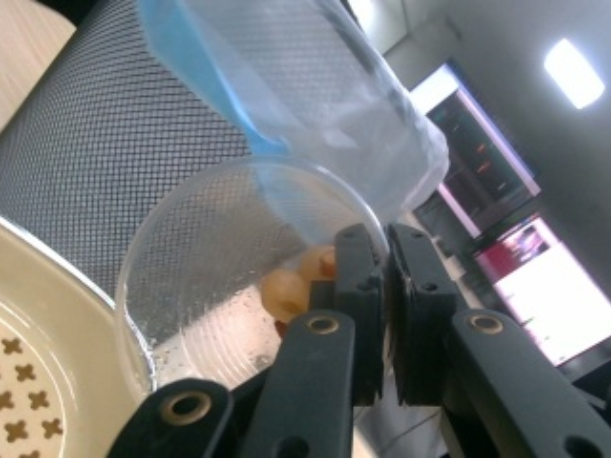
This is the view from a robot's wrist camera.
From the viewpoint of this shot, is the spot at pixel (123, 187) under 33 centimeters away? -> yes
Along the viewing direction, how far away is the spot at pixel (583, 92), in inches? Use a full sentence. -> From the viewpoint of this photo, the spot at pixel (583, 92) is 105 inches away.
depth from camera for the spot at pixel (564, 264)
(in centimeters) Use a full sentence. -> The range from the camera to the spot at pixel (564, 264) is 158 centimeters.
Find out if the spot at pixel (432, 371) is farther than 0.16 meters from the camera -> no
